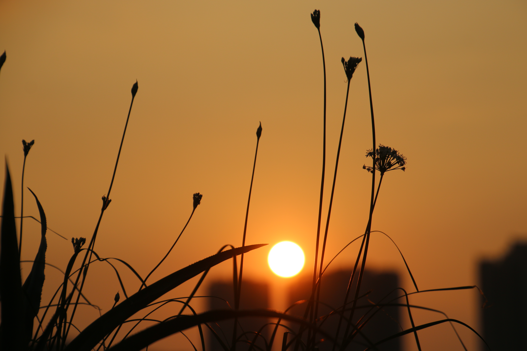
**If I'm looking through this camera, how far away is the tall thin stem seen at (371, 200)? Don't use digits.**
Seventeen inches.

**Measure the straight-line distance from the drooping grass stem seen at (100, 218) to the silhouetted grass blade seen at (35, 277). Don't use digits.**
Three inches.

**Range to the silhouetted grass blade seen at (35, 277)? Don't use digits.**
Seventeen inches.

**what depth is the drooping grass stem seen at (100, 218) at
Don't use digits.**
Nineteen inches.

